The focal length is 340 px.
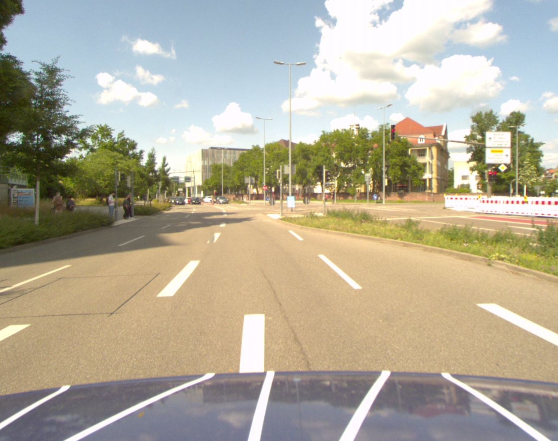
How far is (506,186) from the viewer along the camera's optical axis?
7717cm

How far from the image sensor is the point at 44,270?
8242 mm

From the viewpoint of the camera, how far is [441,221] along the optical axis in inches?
746

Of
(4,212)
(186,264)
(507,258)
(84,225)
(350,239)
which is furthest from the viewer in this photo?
(4,212)

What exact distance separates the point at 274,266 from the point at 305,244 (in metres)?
3.41

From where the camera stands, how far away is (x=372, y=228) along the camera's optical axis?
12.4 meters

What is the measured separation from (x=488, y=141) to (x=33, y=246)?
28494 millimetres

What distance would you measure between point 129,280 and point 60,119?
10.5 meters

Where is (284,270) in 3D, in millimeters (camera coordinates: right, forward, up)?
(117, 7450, -1069)

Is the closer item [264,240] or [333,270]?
[333,270]

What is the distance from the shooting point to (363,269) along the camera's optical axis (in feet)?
24.2

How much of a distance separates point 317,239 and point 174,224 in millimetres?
10879

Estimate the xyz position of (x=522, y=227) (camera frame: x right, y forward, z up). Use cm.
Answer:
(1074, 1538, -27)

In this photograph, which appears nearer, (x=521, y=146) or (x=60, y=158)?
(x=60, y=158)

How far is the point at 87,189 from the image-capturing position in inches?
2167

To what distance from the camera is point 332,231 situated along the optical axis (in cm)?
1349

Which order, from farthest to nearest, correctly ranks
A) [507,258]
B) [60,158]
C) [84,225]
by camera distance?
[84,225], [60,158], [507,258]

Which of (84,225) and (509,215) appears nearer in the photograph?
(84,225)

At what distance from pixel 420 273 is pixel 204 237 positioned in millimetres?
9167

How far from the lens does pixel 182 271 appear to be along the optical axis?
7.75 meters

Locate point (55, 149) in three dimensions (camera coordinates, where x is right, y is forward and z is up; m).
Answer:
(-8.57, 12.74, 2.72)

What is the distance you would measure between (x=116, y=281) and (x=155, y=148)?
89.0ft

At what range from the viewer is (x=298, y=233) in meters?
14.2
